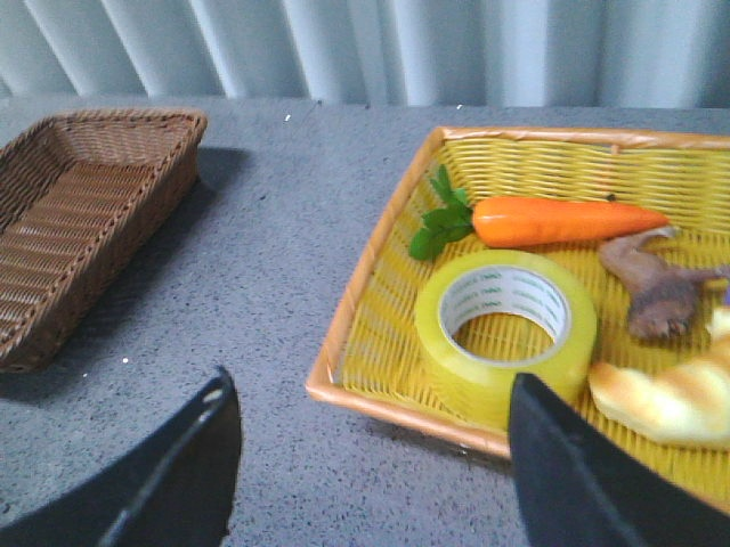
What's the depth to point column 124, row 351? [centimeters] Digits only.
46.9
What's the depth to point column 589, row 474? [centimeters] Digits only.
7.6
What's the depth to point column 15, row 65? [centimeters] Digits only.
87.3
